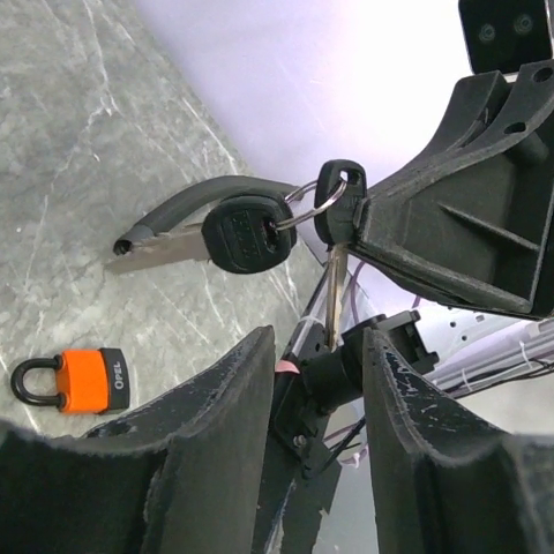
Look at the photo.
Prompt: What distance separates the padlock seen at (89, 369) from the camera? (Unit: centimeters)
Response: 33.7

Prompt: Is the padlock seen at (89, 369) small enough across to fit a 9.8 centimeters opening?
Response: yes

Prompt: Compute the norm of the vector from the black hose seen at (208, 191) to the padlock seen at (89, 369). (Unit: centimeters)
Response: 27.6

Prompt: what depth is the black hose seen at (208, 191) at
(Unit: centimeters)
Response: 56.0

